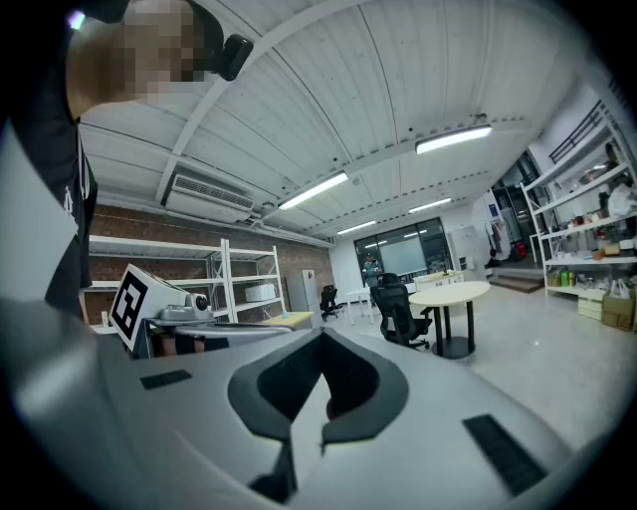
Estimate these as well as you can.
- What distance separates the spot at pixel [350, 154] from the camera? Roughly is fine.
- 2.0m
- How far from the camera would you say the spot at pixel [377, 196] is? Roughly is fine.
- 3.5m
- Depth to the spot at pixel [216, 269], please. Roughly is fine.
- 2.3m
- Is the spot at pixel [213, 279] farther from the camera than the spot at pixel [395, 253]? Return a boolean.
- false
